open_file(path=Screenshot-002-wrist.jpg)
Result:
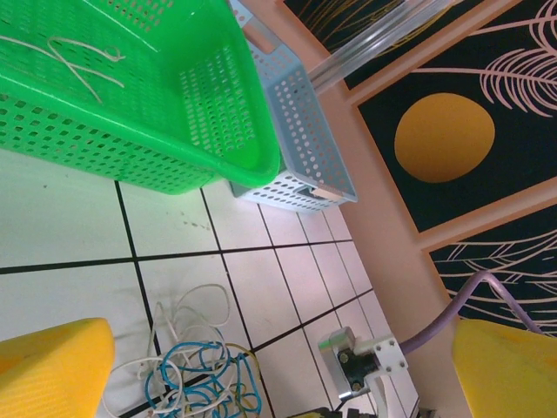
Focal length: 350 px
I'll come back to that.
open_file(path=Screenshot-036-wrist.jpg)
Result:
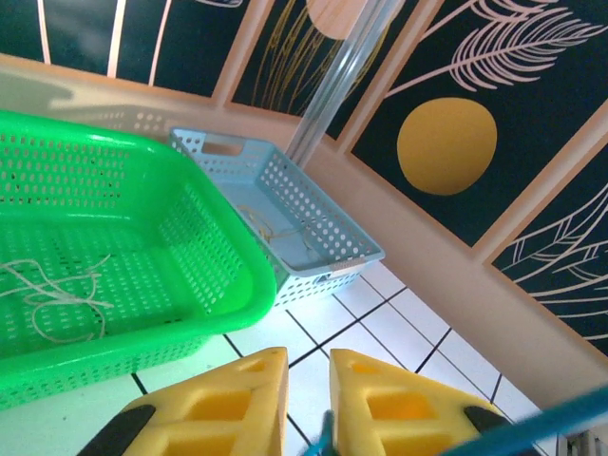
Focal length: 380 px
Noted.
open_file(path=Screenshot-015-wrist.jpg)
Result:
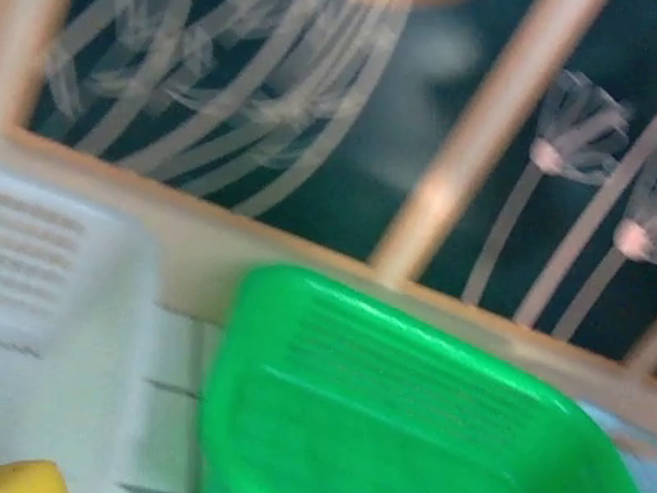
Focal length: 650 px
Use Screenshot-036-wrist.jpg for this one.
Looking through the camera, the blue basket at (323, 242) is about 23.5 inches away.
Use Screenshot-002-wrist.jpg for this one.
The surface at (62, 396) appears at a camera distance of 2.9 inches.
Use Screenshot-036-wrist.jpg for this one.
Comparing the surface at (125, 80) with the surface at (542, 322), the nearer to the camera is the surface at (125, 80).
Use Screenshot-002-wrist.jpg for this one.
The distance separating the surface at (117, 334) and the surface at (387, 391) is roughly 17.3 inches.
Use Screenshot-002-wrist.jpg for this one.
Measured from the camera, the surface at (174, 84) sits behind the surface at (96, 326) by 12.0 inches.
